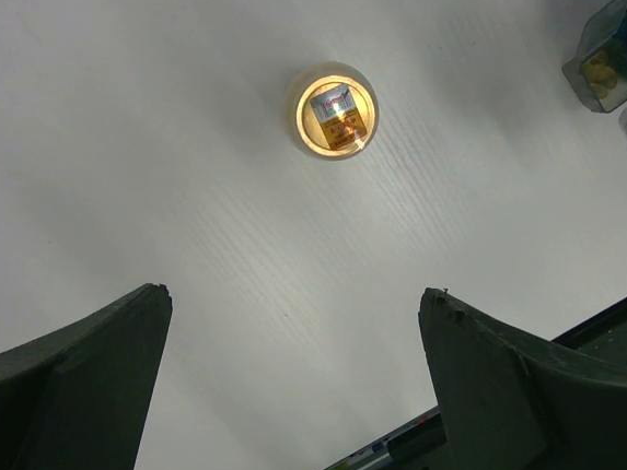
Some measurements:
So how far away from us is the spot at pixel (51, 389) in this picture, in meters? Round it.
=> about 0.08m
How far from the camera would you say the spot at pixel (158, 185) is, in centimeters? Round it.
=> about 29cm
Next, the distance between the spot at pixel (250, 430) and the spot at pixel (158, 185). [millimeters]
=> about 220mm
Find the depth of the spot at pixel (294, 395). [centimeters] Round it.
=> about 35cm
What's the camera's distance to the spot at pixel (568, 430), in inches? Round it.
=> about 3in
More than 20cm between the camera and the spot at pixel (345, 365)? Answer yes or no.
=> yes
